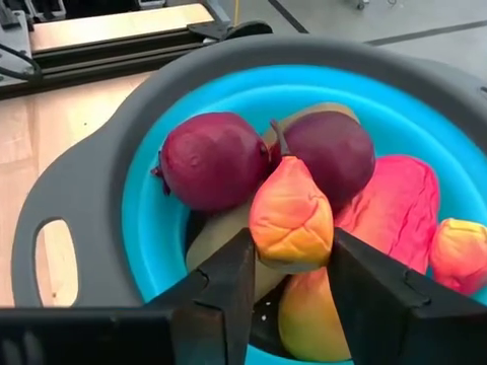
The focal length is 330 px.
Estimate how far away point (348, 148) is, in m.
0.143
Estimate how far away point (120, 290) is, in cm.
10.1
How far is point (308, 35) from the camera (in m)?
0.200
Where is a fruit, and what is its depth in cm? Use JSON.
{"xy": [213, 156], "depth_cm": 13.8}
